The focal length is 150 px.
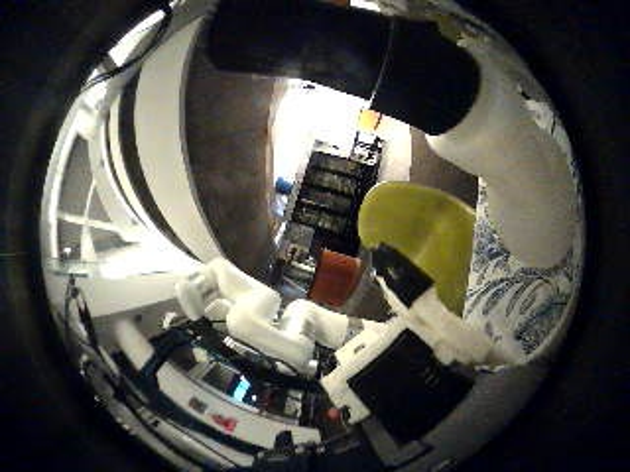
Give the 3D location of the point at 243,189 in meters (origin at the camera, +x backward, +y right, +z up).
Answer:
(-2.378, -1.180, 0.725)

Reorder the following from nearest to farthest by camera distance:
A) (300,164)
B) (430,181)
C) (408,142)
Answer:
(430,181), (408,142), (300,164)

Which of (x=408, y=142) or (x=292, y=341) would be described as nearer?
(x=292, y=341)

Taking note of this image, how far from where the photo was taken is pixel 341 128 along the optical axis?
377.8cm

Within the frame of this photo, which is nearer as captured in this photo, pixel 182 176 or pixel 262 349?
pixel 262 349

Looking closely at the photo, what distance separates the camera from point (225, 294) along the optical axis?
345mm

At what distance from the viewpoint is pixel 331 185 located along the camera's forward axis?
3972 millimetres

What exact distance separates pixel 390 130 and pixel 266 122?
2.899m

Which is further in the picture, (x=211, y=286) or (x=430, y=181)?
(x=430, y=181)

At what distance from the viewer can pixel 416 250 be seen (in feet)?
2.362

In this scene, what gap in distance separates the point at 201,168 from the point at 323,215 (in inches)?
120.20

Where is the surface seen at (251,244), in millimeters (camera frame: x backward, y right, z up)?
(-3419, -1456, -302)

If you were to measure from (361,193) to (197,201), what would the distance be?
3.580 meters

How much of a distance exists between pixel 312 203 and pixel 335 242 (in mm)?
1234

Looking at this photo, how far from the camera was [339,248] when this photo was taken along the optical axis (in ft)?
13.308

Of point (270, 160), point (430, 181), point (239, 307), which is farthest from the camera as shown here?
point (270, 160)

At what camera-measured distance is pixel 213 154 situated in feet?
4.706

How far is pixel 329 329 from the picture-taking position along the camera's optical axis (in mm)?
327

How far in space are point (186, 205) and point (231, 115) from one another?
1282 millimetres

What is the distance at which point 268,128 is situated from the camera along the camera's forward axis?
224.4cm

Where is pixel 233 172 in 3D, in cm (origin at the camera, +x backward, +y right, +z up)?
(-194.8, -115.1, 87.8)

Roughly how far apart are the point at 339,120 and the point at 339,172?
5.213 ft

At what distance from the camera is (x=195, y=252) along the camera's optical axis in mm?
2958
